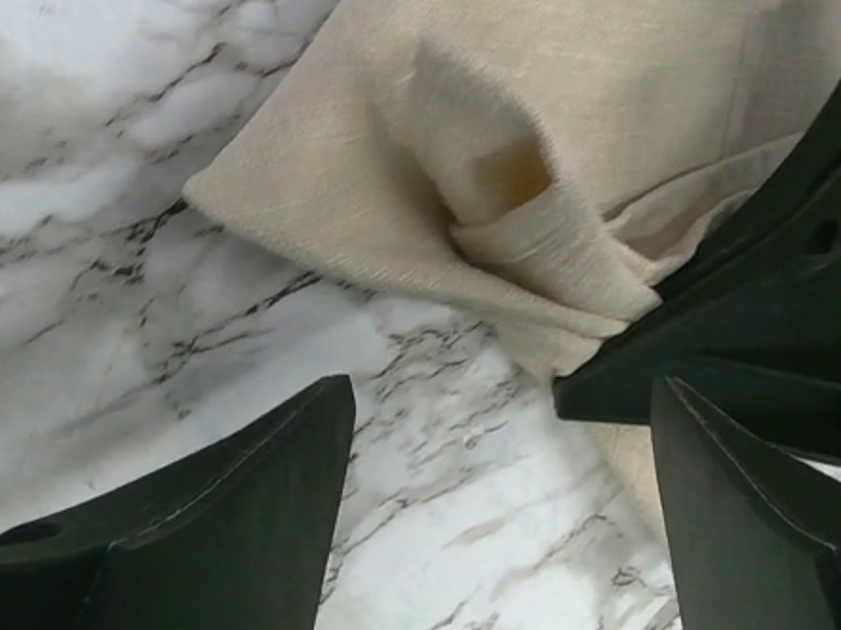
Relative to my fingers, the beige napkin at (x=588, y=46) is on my right.
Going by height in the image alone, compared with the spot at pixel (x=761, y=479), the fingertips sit higher.
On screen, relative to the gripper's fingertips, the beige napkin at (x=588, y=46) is higher.
